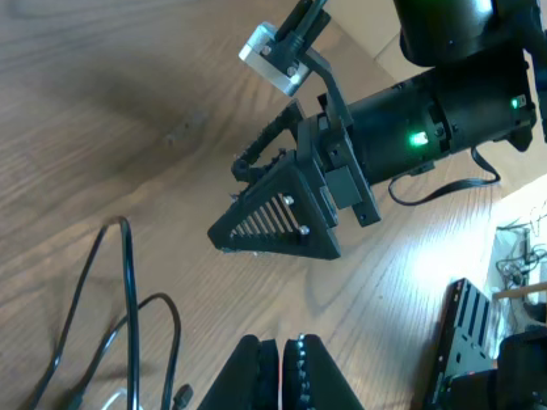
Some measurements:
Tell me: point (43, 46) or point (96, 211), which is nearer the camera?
point (96, 211)
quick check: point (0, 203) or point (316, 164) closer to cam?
point (316, 164)
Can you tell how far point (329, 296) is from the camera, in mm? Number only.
511
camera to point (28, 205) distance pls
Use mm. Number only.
381
